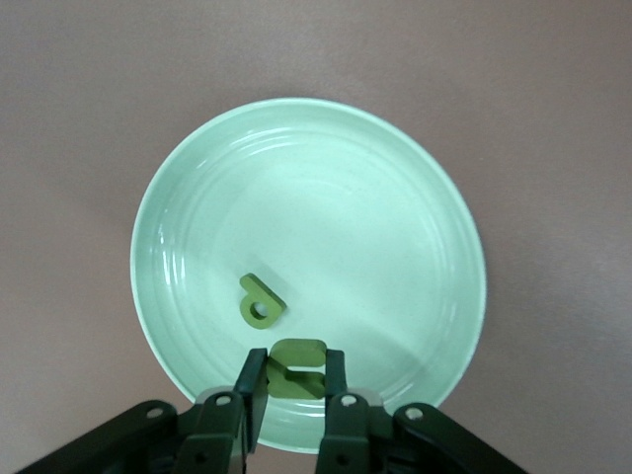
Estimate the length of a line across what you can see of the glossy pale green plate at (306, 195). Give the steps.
Physical size ≈ 19.2 cm
Edge pixels: (133, 242), (482, 263)
Size in pixels = √((482 - 133)² + (263 - 242)²) = 350 px
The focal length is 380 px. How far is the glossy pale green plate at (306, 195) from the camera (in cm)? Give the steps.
Depth = focal length · physical size / size in pixels = 380 · 19.2 / 350 = 20.8 cm
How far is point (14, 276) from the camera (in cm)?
28.1
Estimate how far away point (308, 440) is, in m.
0.23
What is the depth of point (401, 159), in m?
0.20
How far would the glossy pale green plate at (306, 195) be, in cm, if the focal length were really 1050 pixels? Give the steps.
Depth = focal length · physical size / size in pixels = 1050 · 19.2 / 350 = 57.6 cm
